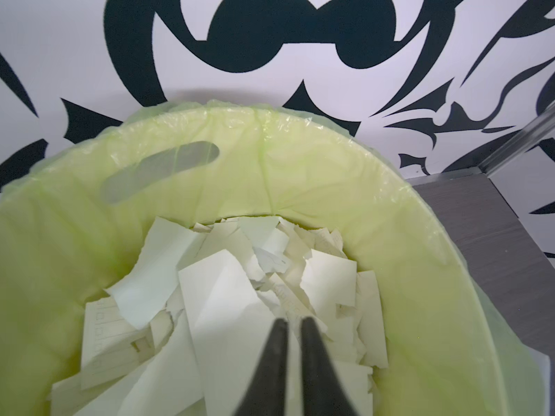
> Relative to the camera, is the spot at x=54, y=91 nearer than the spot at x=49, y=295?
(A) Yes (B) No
B
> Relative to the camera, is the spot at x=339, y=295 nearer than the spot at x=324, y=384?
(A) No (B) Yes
A
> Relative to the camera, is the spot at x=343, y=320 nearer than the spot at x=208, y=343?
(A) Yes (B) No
B
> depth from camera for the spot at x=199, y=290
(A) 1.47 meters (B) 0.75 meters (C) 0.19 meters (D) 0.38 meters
C
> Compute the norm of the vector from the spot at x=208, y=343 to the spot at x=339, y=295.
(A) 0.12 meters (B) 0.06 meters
A
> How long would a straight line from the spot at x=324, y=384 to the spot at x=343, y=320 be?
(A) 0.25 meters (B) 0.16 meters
B
